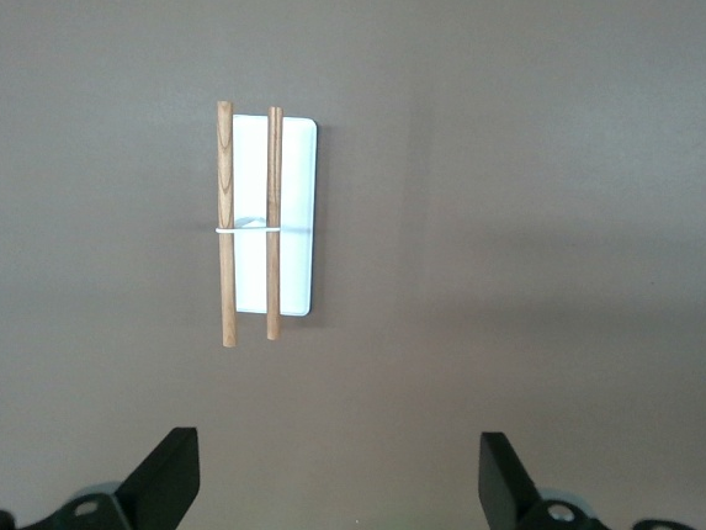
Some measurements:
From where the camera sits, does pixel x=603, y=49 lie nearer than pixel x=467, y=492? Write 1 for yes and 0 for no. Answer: 1
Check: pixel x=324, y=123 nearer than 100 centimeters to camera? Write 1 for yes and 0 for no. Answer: 1
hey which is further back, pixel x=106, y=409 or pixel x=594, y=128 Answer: pixel x=106, y=409
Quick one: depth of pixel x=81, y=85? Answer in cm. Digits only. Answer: 58.7
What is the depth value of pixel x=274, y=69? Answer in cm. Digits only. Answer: 56.6
